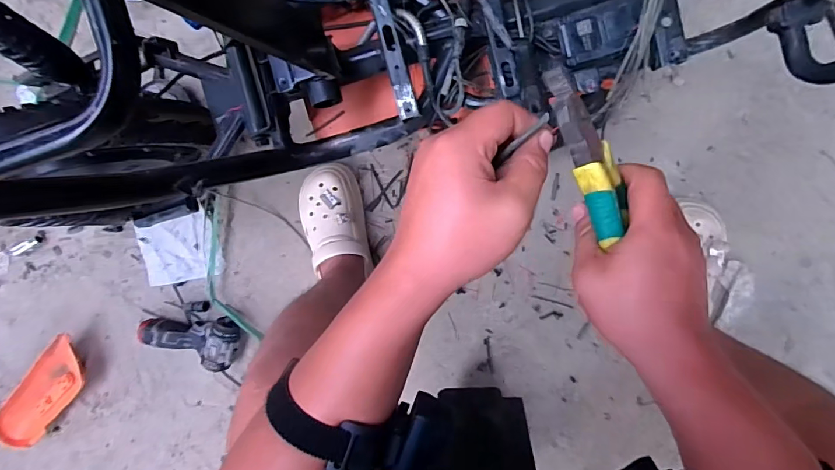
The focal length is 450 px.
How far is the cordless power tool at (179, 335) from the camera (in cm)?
86.3
